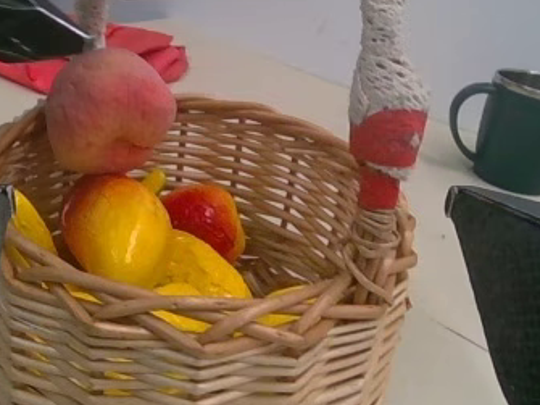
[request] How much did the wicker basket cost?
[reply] Can't tell from the photo.
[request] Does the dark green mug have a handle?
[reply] Yes, the mug has a handle on its left side.
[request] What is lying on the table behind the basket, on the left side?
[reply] A red cloth is lying on the table behind the basket.
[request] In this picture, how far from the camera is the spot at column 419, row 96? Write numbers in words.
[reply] eight inches
